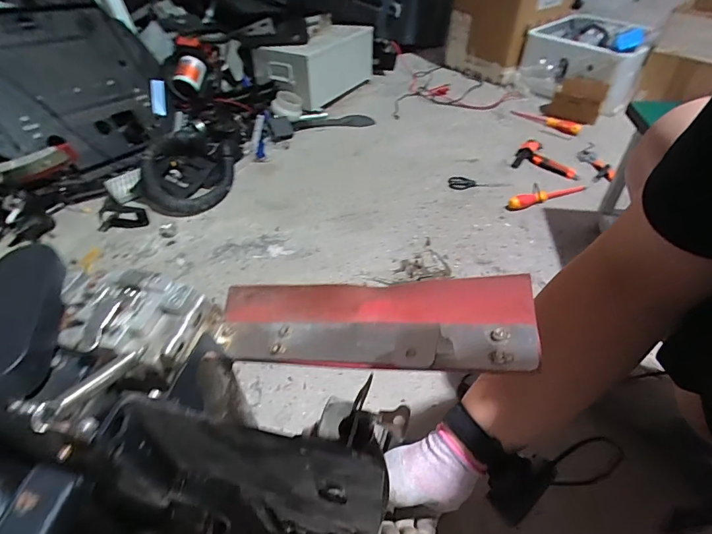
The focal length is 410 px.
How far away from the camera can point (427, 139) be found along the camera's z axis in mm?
1288

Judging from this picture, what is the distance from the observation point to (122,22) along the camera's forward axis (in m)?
1.082

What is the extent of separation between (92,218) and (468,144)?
1059 millimetres

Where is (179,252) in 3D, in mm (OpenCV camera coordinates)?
(-391, -33, 915)

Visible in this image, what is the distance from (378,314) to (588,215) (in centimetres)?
92.7

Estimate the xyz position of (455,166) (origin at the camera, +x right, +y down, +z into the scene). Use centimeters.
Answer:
(28.6, -29.0, 119.0)

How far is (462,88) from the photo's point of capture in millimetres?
1571

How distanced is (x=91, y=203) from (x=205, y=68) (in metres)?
0.470

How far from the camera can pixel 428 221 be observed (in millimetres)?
1017

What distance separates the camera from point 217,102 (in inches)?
44.96

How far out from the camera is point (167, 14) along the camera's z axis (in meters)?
1.140

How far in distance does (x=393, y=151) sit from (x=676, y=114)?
83.1cm

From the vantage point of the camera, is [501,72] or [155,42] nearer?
[155,42]

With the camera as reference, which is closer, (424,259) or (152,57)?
(424,259)

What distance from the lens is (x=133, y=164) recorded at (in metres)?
1.031

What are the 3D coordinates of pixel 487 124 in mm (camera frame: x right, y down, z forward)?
(441, -479, 1384)

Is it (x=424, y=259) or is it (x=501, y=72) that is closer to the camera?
(x=424, y=259)

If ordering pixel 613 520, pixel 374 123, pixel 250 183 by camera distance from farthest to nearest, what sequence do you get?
pixel 374 123, pixel 250 183, pixel 613 520

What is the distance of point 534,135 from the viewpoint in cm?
129.6

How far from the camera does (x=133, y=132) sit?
105.9cm

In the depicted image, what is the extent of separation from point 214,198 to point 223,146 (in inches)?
5.49

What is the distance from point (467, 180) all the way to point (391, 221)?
0.287 meters

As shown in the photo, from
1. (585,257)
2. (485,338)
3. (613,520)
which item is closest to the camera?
(485,338)
